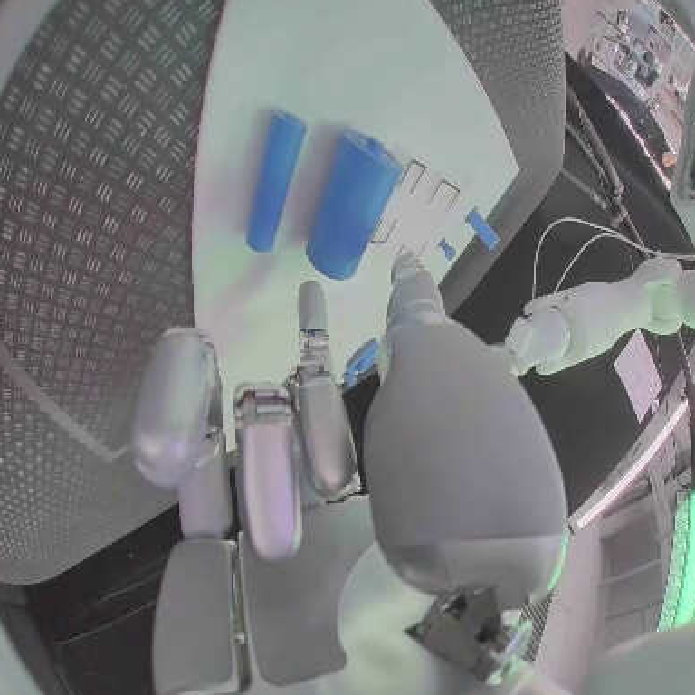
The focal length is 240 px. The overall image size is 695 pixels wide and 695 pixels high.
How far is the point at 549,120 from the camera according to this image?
8.20 inches

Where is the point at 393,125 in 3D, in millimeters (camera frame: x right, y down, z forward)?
(24, -101, 116)

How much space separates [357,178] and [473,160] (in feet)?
0.538

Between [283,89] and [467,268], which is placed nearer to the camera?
[283,89]

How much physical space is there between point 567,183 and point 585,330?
0.500m

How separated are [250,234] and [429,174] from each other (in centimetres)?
11.9

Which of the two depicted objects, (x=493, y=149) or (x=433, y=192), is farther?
(x=493, y=149)

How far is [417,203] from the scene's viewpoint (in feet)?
0.524

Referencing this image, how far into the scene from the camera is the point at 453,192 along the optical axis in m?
0.169

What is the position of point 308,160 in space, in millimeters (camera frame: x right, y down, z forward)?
(-20, -72, 105)

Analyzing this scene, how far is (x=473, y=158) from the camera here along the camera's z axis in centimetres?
18.3

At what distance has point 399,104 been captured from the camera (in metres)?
0.107

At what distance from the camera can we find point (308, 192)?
0.119 meters

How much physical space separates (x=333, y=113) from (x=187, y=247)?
0.084 m

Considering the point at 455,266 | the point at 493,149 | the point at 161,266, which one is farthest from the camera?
the point at 455,266

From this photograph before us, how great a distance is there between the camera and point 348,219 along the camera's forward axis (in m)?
0.113

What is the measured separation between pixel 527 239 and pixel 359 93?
0.831 meters

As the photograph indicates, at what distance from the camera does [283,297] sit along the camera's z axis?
166 mm

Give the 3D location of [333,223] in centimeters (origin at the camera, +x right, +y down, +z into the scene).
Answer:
(-0.7, -4.9, 11.6)

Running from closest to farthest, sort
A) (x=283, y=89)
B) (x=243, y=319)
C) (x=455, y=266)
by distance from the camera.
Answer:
(x=283, y=89) → (x=243, y=319) → (x=455, y=266)

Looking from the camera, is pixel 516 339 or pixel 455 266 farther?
pixel 455 266

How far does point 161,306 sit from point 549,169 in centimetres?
65.3

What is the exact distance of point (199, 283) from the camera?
11.2cm
